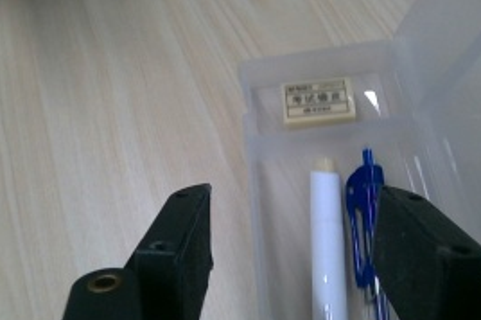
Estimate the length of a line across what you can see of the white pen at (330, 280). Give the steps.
Real size: about 1.2 cm
Opposite edges: (313, 281), (346, 280)
Size in pixels = sqrt((346 - 313)^2 + (281 - 280)^2) = 33 px
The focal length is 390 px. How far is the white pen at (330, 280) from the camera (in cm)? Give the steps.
Depth = focal length * real size / size in pixels = 390 * 1.2 / 33 = 14.2 cm
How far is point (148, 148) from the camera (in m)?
0.194
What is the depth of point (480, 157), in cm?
13.3
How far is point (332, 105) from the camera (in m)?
0.175
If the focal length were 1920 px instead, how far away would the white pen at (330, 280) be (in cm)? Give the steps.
Depth = focal length * real size / size in pixels = 1920 * 1.2 / 33 = 69.8 cm
